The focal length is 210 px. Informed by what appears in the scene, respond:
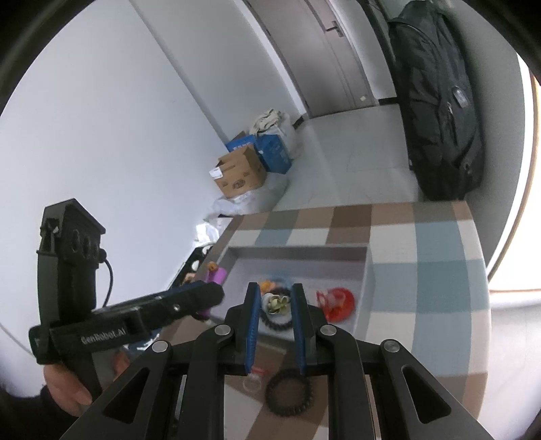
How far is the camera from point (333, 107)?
2019 mm

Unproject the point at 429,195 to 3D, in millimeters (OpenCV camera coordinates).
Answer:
(370, -98, 400)

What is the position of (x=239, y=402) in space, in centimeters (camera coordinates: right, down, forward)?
(-4.0, 18.1, 17.1)

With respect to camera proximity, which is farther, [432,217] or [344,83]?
[344,83]

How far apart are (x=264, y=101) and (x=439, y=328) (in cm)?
206.5

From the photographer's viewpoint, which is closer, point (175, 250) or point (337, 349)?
point (337, 349)

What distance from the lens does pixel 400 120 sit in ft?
4.432

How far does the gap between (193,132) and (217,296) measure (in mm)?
1250

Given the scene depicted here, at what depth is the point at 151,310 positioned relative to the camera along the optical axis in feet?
0.347

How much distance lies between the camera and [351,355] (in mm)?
62

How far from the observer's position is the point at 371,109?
176.4cm

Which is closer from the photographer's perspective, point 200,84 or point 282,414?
point 282,414

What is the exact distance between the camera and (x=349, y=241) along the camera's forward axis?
26.8cm

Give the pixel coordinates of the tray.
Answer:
(298,252)

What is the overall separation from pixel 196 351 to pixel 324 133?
6.477 feet

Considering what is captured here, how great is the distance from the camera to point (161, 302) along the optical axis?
116 millimetres

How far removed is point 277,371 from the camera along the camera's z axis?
0.186 m

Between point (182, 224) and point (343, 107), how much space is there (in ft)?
6.867

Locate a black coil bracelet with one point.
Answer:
[287,394]
